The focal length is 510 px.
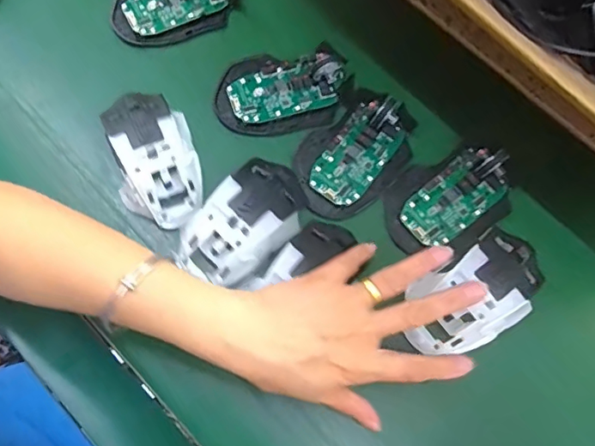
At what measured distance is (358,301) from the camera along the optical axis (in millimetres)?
348

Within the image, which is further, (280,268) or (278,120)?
(278,120)

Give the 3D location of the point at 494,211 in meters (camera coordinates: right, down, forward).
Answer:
(0.154, -0.009, 0.443)

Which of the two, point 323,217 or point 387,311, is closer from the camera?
point 387,311

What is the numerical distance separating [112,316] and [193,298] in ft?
0.178

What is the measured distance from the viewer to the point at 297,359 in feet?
1.066

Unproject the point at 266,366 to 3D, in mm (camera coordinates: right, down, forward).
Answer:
(-21, 92, 324)

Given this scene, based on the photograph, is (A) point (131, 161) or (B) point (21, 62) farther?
(B) point (21, 62)

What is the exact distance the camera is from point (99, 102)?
411 millimetres

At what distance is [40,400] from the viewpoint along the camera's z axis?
0.462 meters

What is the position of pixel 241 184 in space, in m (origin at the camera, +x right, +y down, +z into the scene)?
(-0.043, -0.029, 0.383)

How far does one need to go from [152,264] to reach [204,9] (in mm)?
257

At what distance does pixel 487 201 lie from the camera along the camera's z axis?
1.449 feet

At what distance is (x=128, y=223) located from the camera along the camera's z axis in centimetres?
39.0

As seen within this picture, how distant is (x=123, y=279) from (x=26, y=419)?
247 millimetres

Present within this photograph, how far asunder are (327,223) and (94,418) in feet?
0.751

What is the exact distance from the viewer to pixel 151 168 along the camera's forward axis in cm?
37.4

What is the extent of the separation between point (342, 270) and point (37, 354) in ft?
0.742

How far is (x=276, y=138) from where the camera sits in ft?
1.417

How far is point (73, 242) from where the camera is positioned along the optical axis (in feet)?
0.980

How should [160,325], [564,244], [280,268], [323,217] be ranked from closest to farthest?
1. [160,325]
2. [280,268]
3. [323,217]
4. [564,244]

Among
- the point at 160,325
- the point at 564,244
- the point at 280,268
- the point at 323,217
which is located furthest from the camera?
the point at 564,244

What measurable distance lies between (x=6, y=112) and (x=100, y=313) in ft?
0.706
